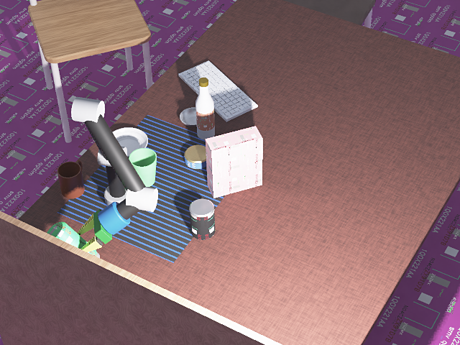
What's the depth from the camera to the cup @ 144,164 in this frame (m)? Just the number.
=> 3.05
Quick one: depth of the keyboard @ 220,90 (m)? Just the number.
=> 3.34
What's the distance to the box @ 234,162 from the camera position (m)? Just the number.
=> 2.92
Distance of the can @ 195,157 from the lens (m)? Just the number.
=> 3.08
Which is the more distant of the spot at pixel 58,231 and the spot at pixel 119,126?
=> spot at pixel 119,126
